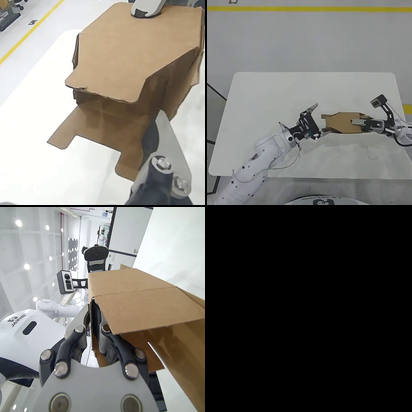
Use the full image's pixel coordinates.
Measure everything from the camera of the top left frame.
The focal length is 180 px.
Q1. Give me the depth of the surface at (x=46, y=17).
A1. 2348 mm

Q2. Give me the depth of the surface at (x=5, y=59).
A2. 1894 mm

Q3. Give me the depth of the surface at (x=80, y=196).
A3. 295 mm

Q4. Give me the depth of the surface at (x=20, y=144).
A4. 377 mm

